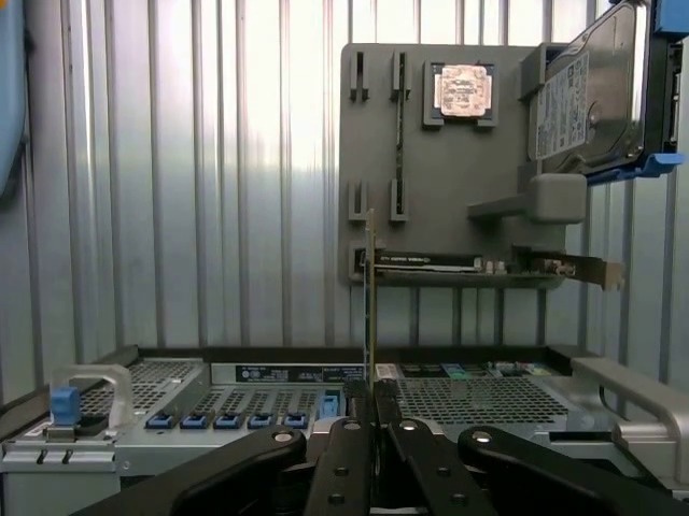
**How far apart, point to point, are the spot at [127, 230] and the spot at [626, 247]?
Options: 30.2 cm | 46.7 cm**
46.7 cm

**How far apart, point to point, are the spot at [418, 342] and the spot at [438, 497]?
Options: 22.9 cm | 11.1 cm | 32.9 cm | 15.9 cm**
32.9 cm

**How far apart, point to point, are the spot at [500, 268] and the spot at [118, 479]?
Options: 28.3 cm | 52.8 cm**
28.3 cm

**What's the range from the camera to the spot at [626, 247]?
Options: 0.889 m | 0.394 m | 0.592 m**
0.394 m

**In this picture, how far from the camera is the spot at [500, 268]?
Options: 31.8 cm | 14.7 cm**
31.8 cm

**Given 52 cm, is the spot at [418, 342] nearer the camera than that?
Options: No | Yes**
Yes

